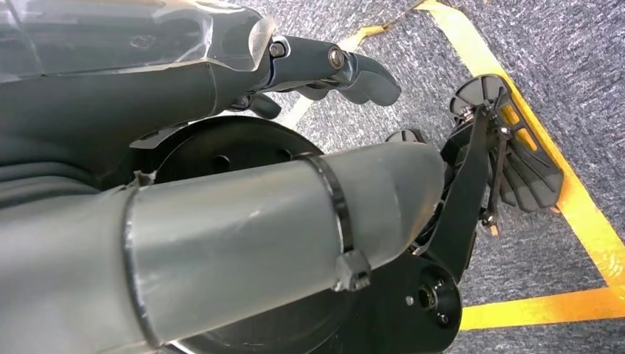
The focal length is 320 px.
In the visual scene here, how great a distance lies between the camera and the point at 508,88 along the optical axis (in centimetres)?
47.7

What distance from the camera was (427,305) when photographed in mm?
250
